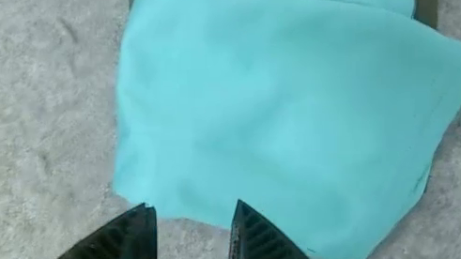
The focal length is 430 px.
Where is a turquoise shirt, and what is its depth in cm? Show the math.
Position in the image: (290, 100)
Edge pixels: (119, 61), (437, 145)
Span in pixels = sqrt((437 - 119)^2 + (145 - 61)^2) = 329 px
True span: about 17.9 cm
Depth = focal length * true span / span in pixels = 430 * 17.9 / 329 = 23.4 cm
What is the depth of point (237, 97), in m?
0.23
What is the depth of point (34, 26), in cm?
25.5
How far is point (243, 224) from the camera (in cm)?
12.5
